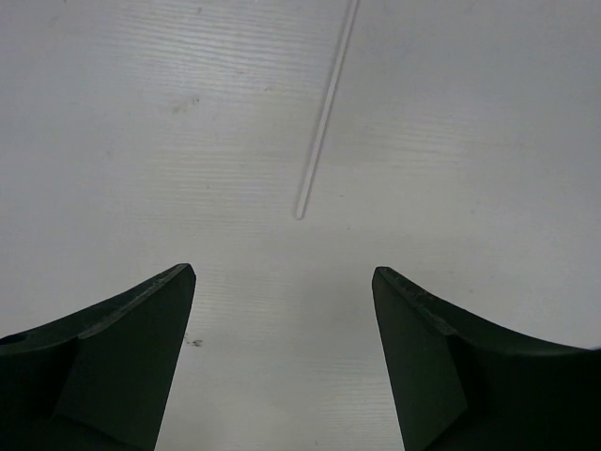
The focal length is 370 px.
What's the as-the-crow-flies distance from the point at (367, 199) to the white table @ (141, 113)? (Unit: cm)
17.9 cm

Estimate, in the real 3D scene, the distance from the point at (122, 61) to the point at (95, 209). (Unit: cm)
11.0 cm

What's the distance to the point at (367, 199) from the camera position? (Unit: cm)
28.4 cm

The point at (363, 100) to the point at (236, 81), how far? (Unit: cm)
9.4 cm

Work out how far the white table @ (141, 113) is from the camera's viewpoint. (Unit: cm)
26.3 cm

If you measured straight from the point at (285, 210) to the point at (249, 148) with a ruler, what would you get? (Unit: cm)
5.3 cm

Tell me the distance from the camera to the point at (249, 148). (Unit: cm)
27.2 cm

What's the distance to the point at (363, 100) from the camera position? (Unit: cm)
26.9 cm

